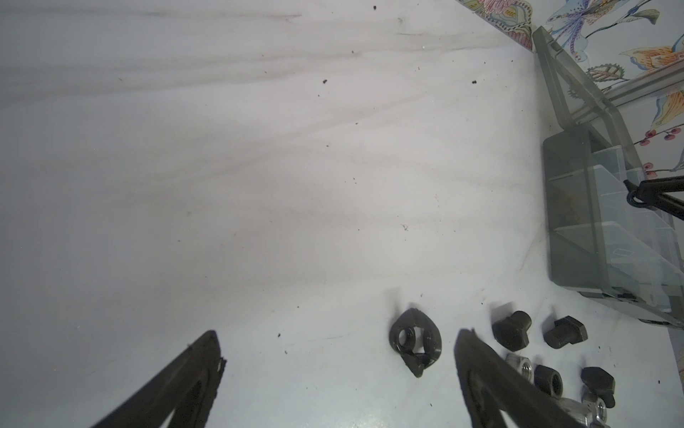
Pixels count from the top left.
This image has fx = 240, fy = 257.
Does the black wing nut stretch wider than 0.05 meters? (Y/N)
N.
